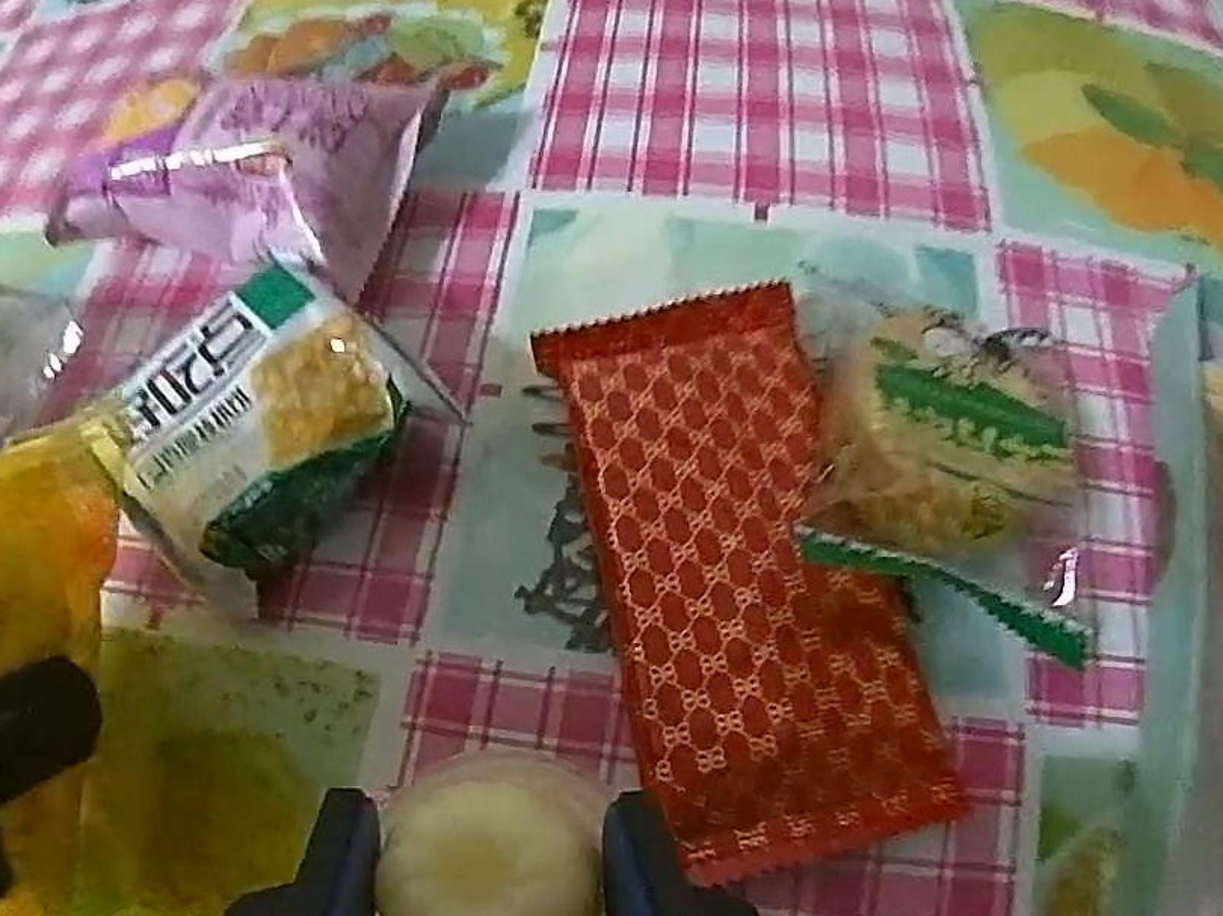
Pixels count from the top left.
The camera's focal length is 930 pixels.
The breadth of the green-white cracker packet at pixel <255, 423> is about 6.3 centimeters.
The camera sees the red wafer packet at pixel <784, 729> at a depth of 15.6 centimeters.
